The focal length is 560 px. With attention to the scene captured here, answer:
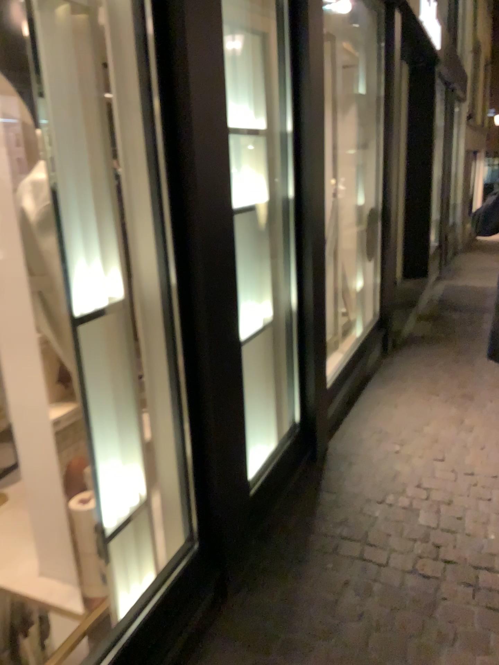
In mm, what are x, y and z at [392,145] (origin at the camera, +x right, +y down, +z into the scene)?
(1210, -1510, 4699)

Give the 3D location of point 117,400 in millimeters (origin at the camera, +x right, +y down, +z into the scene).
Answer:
(-406, 231, 1727)

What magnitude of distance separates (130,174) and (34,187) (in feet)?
1.62

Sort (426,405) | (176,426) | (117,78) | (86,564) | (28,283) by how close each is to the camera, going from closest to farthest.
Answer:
1. (117,78)
2. (176,426)
3. (28,283)
4. (86,564)
5. (426,405)

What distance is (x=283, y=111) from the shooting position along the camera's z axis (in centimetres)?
234

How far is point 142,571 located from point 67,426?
61 cm

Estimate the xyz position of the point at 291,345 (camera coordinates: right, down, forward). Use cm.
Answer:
(20, 10, 265)

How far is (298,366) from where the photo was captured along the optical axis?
2682 mm

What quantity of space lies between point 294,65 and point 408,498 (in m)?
1.93

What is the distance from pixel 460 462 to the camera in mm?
2797

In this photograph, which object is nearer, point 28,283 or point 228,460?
point 228,460

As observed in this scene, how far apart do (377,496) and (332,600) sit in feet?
2.36

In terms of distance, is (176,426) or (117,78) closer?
(117,78)

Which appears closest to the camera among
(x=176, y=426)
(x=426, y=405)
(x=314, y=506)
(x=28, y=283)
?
(x=176, y=426)

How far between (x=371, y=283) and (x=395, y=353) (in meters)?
0.62

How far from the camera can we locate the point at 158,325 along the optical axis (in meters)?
1.67

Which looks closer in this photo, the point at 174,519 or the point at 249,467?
the point at 174,519

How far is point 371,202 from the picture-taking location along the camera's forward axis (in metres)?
4.39

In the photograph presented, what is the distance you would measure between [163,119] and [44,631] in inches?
65.5

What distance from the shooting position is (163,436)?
1.80 meters

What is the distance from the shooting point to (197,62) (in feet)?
4.98

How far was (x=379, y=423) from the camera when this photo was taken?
329 cm

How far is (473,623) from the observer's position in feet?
5.80
